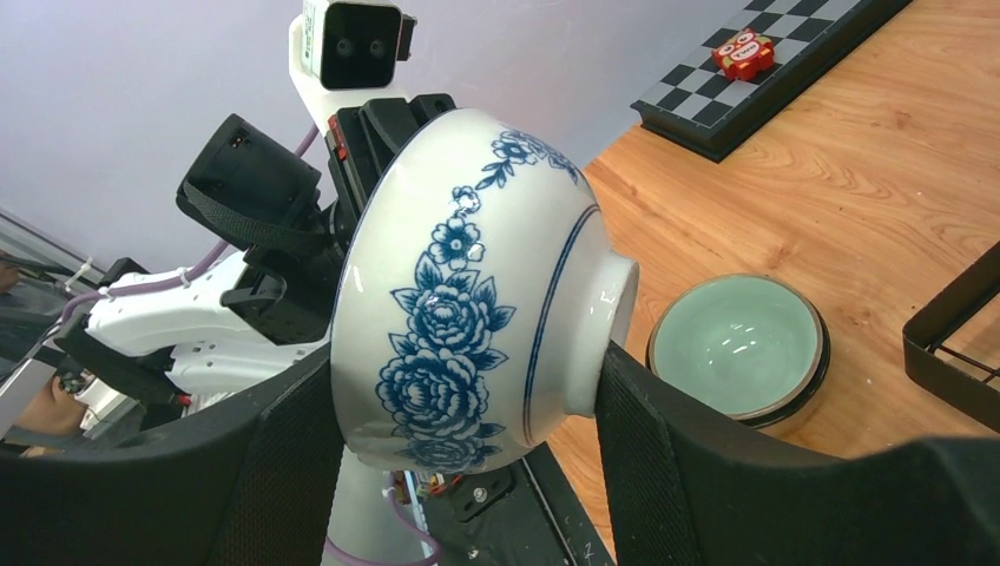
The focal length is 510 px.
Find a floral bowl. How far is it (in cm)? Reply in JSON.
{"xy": [487, 295], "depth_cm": 11.1}
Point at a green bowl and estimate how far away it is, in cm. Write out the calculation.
Location: (737, 333)
Endpoints: (673, 303), (809, 381)
Size in the image = √((809 − 673)² + (381 − 303)²) = 157 px
Real size ≈ 11.8 cm
Depth = focal length × real size / size in the image = 510 × 11.8 / 157 = 38.3 cm
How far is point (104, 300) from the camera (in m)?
0.429
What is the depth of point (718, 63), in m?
0.622
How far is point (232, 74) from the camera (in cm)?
57.6
